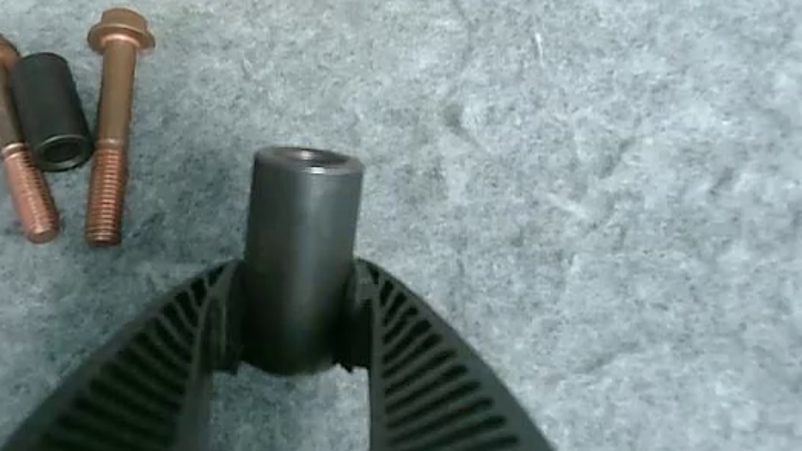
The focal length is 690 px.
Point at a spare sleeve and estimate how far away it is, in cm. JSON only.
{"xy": [51, 111], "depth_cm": 20.4}
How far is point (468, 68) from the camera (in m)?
0.213
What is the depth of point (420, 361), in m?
0.098
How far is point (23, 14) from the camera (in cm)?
24.2
